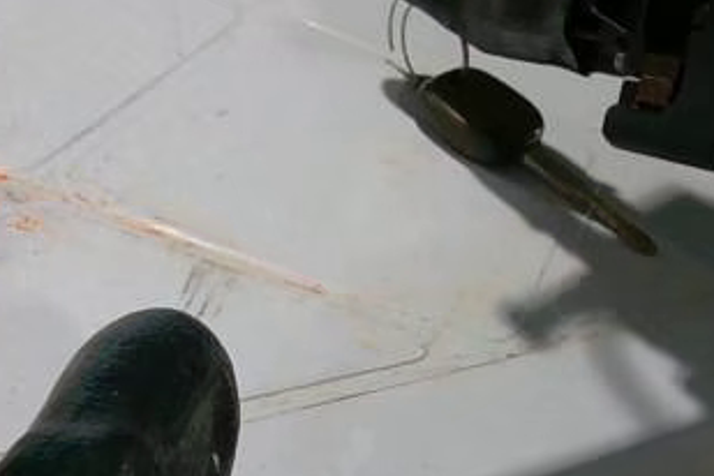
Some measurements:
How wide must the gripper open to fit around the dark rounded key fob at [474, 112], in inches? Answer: Around 1.3in across.
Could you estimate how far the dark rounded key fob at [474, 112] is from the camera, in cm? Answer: Close to 25.0cm.
